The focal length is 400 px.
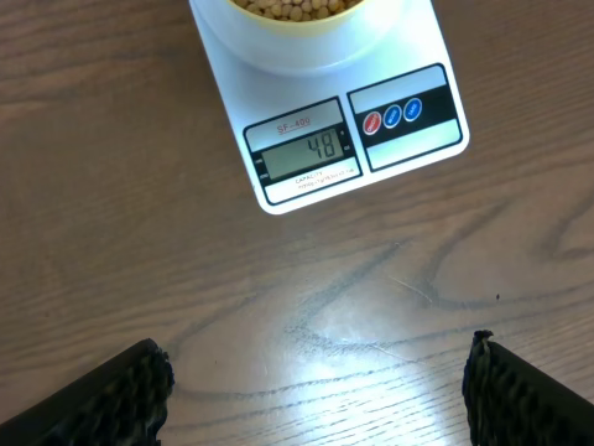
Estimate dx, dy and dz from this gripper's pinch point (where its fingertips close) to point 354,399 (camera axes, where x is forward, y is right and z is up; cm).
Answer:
(19.6, 3.8, -9.5)

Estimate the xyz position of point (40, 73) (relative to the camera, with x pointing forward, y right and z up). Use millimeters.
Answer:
(296, -183, 107)

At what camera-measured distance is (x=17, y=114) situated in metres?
0.298

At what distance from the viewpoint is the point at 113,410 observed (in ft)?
0.257

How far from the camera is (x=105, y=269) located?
29.7cm

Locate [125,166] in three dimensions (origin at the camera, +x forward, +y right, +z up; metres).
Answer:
(0.294, -0.122, 0.040)

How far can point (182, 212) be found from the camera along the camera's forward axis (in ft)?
0.962

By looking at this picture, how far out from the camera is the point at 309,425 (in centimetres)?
29.3

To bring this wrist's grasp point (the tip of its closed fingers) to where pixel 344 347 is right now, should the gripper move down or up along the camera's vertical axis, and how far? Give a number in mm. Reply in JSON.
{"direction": "down", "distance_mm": 56}

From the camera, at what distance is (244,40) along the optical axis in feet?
0.802

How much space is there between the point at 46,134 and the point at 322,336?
24.6 cm

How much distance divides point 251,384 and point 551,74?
312mm

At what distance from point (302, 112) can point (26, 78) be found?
202mm

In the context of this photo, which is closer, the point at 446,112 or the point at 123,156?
the point at 446,112

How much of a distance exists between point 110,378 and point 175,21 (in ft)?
0.914

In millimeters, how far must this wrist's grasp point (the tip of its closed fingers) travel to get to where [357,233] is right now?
198

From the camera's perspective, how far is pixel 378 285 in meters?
0.288

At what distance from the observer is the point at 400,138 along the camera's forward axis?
0.267 metres

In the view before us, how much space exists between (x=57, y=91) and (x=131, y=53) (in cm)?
6.0

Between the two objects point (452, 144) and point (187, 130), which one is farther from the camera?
point (187, 130)

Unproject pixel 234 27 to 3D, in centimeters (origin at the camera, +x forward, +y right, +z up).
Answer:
(23.9, -3.7, 11.5)

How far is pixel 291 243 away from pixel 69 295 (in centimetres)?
16.5

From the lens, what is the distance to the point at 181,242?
294 mm

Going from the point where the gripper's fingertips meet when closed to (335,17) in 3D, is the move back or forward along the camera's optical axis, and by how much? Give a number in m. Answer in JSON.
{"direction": "forward", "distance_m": 0.106}
